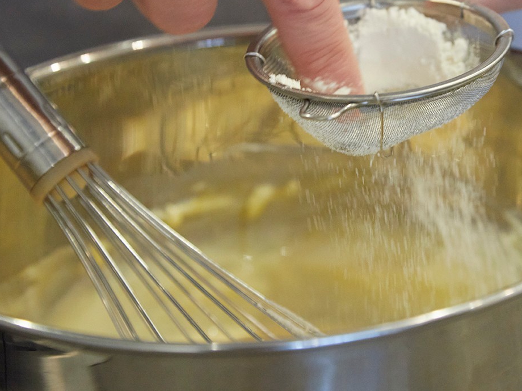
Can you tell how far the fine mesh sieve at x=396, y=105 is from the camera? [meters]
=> Its depth is about 0.309 meters.
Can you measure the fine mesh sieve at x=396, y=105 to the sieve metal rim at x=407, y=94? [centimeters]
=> Straight line: 0.5 centimeters.
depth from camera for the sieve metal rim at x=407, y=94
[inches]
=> I'd say 12.1 inches.
